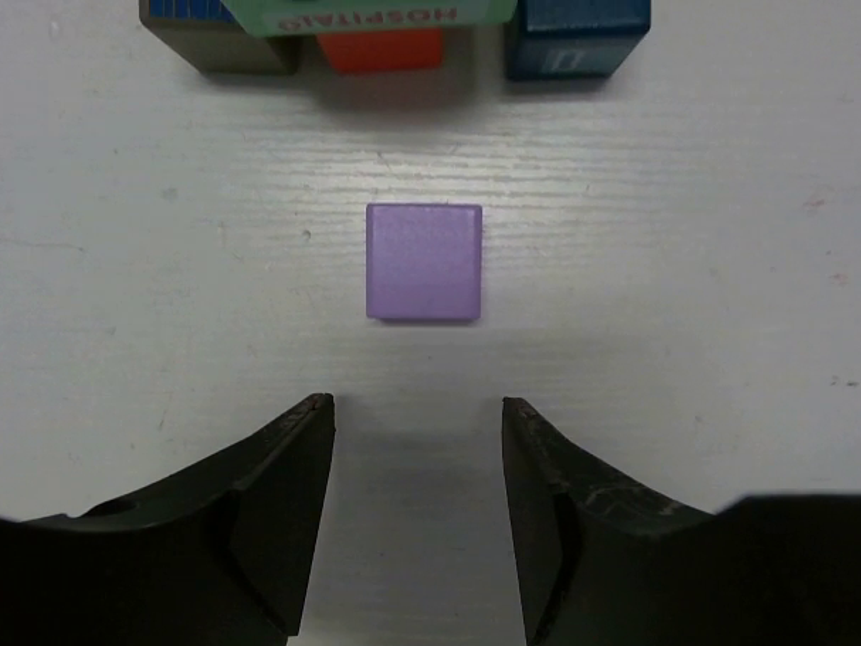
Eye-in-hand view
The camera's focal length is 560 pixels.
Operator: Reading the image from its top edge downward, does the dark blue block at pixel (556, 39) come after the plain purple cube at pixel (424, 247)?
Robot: no
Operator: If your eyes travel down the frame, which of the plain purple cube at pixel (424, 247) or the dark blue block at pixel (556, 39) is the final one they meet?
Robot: the plain purple cube
